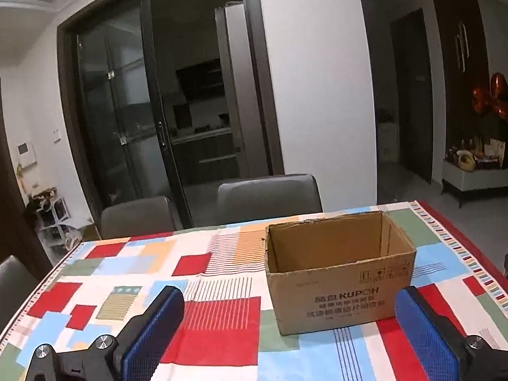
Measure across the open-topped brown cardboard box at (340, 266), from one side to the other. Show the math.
True size ≈ 20.6 cm
Opposite edges: (334, 216), (349, 326)
Size in pixels = √((349 − 334)² + (326 − 216)²) = 111 px
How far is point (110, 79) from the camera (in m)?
1.298
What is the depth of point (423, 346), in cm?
8.2
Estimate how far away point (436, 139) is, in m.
2.431
